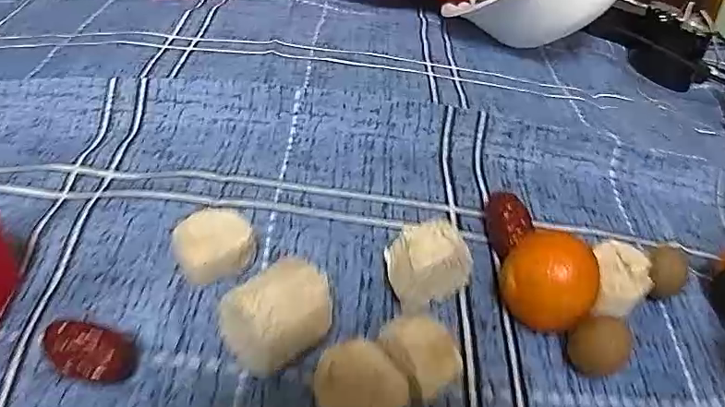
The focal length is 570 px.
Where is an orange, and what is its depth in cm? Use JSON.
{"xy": [551, 274], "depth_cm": 17.0}
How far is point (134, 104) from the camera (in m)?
0.241
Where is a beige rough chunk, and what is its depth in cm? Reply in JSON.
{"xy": [274, 316], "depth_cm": 15.3}
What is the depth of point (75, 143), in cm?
23.2
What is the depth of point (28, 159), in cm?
22.1
